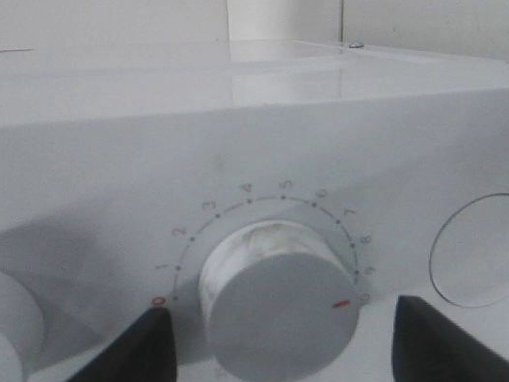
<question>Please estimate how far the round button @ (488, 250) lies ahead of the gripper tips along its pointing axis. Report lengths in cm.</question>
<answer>1.9</answer>
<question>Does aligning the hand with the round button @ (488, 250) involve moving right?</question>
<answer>yes</answer>
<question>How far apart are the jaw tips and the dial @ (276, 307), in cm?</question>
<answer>1.4</answer>
